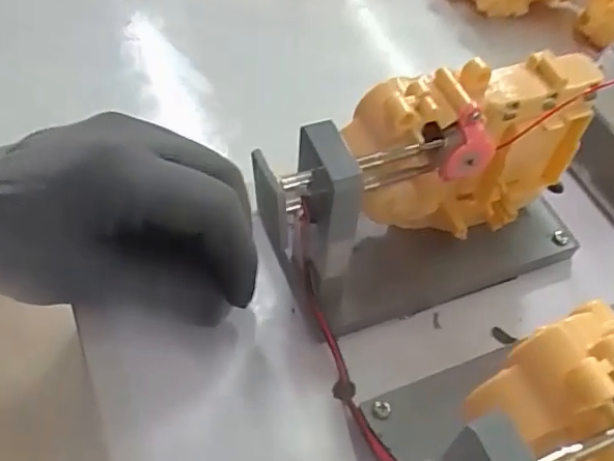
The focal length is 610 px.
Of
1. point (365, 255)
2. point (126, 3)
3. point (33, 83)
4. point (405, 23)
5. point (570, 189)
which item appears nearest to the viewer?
point (365, 255)

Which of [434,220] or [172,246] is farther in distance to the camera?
[434,220]

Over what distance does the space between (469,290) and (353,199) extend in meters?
0.094

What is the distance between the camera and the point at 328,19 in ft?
1.707

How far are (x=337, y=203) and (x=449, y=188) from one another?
75 mm

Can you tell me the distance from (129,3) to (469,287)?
1.533 feet

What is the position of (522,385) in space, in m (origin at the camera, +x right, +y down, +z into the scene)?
(0.056, 0.041, 0.157)

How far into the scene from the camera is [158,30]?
60.0cm

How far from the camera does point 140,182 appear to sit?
20.5cm

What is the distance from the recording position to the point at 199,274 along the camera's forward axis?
0.217 metres

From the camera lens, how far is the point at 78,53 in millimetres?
685

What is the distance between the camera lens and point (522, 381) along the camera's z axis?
0.157 metres

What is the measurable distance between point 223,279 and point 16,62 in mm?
649

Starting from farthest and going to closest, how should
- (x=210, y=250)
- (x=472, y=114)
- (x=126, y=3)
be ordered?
(x=126, y=3) > (x=210, y=250) > (x=472, y=114)

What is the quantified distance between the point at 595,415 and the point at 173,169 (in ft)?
0.484

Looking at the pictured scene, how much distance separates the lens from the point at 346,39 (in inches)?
21.65

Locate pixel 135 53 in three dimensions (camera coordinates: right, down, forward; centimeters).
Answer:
(-18.0, -18.6, 64.5)

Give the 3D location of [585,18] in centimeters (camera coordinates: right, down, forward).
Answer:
(21.6, -16.5, 47.6)

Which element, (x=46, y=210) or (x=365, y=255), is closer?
(x=46, y=210)

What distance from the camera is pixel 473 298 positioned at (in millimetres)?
250

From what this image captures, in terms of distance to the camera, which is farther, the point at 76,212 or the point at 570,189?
the point at 570,189

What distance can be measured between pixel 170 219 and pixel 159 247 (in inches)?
0.46

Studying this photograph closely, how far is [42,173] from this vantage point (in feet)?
0.664
